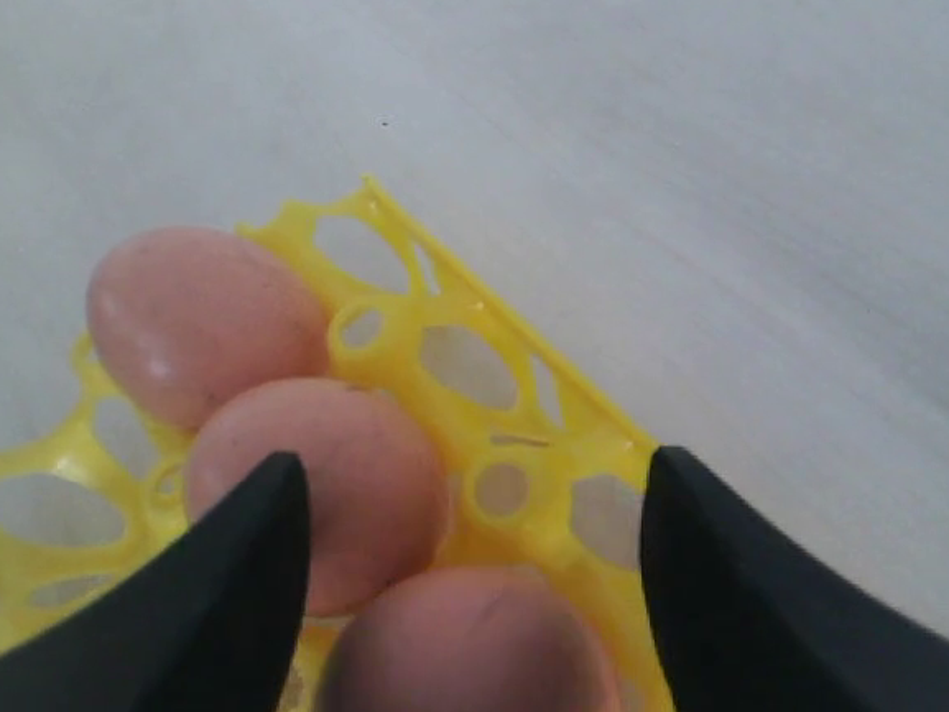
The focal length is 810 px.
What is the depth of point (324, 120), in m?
0.278
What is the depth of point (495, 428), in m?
0.185
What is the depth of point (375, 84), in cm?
27.9
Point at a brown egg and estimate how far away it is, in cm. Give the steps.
Pixel: (201, 316)
Edge pixels: (101, 360), (295, 275)
Size in the image = sqrt((295 - 101)^2 + (360 - 275)^2) = 212 px
Real size: about 4.3 cm
Depth = focal length * real size / size in the image = 810 * 4.3 / 212 = 16.4 cm
